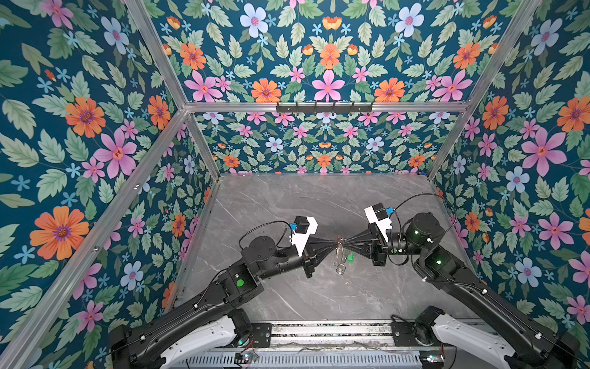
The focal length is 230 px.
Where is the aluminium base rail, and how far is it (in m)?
(363, 334), 0.771 m
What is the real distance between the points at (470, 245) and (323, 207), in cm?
66.5
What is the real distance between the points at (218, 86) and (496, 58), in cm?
102.9
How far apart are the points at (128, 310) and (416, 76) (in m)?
1.27
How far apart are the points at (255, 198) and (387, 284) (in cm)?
71.4
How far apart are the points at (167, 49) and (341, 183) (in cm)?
90.4
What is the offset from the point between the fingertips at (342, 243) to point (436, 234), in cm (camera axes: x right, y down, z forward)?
18.9, -4.0, -9.9
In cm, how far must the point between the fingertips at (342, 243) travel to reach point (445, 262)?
24.0
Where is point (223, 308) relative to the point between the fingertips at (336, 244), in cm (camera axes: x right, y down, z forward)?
-25.2, 11.5, -10.6
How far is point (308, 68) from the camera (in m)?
0.84
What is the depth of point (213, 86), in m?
0.89
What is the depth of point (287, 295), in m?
0.84
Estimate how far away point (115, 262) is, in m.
0.65
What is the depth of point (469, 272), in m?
0.50
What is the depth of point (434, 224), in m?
0.51
